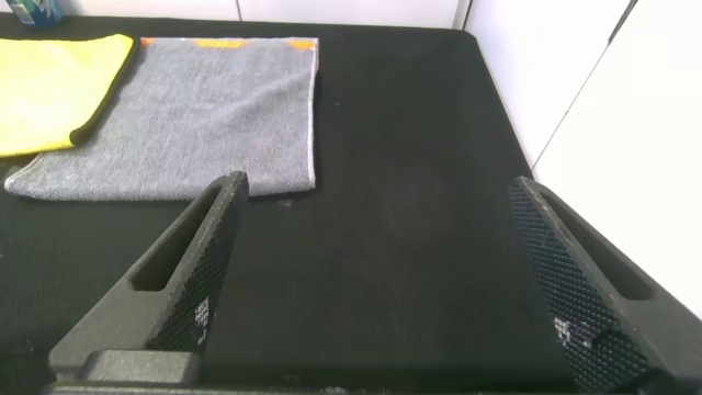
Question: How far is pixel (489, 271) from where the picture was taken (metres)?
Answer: I'd estimate 0.341 m.

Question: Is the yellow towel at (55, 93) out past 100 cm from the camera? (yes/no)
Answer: No.

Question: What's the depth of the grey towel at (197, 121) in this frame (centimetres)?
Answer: It's about 46.0 cm away.

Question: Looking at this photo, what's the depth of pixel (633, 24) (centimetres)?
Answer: 30.2 cm.

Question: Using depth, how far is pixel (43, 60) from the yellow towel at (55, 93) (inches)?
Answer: Estimated: 3.9 in.

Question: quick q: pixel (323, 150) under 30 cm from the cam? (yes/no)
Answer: No.

